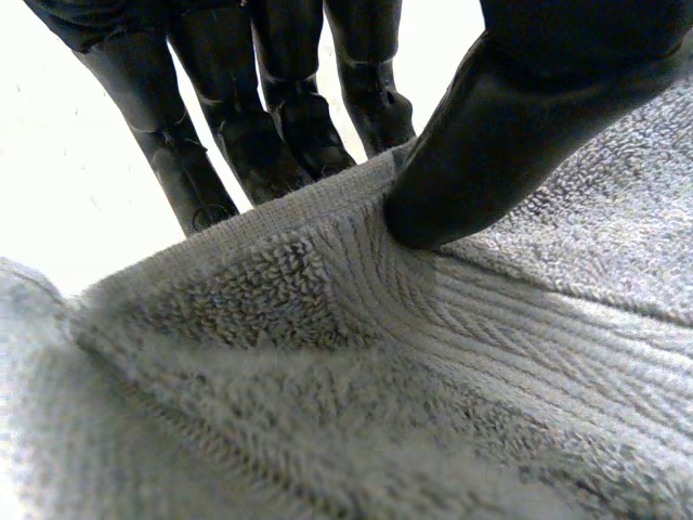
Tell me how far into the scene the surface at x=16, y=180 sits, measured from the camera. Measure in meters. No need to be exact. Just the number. 0.40
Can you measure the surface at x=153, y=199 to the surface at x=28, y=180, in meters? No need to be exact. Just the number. 0.11
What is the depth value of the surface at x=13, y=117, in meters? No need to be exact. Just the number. 0.40
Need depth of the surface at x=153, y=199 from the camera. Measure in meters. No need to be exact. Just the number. 0.46
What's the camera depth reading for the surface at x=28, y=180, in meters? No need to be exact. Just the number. 0.40
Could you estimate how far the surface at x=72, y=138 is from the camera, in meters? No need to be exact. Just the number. 0.42
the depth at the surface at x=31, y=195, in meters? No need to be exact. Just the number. 0.41
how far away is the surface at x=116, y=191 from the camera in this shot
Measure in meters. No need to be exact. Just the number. 0.44
